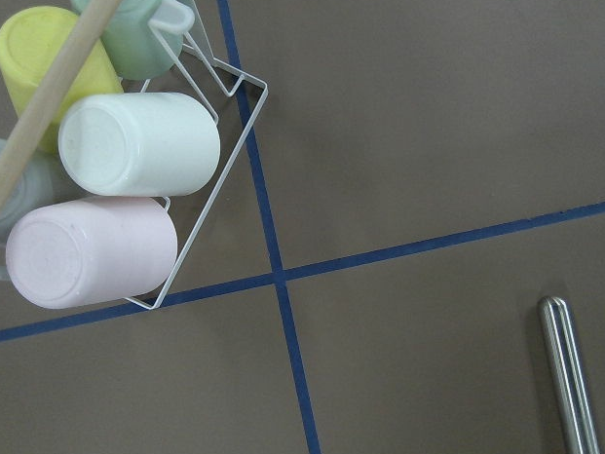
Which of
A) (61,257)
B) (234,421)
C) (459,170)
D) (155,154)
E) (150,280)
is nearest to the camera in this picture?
(61,257)

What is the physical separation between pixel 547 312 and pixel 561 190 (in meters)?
0.114

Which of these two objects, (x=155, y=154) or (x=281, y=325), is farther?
(x=281, y=325)

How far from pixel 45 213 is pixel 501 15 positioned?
1.408ft

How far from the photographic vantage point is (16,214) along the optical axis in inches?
10.15

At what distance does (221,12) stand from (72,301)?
1.026 feet

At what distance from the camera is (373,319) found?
0.401 metres

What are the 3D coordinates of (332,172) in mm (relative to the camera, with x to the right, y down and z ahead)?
(28, -50, 416)

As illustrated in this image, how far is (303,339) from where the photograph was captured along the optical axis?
15.68 inches

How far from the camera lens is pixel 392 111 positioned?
42.4cm

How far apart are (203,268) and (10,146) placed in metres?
0.194

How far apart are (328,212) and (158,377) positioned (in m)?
0.208

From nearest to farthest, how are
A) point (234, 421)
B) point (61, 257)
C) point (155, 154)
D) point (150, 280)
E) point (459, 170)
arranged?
point (61, 257)
point (155, 154)
point (150, 280)
point (234, 421)
point (459, 170)

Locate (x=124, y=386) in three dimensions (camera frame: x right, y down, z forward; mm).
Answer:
(-155, 138, 392)

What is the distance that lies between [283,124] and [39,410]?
33.2 centimetres

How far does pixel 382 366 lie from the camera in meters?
0.396

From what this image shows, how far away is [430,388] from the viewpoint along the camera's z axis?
394 millimetres

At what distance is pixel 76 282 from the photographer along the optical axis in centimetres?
24.6

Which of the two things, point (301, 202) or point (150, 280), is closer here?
point (150, 280)

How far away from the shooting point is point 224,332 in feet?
1.307

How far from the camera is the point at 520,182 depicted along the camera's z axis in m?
0.417

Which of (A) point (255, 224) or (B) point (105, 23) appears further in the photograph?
(A) point (255, 224)

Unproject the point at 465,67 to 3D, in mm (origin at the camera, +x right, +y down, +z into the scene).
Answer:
(154, -151, 429)
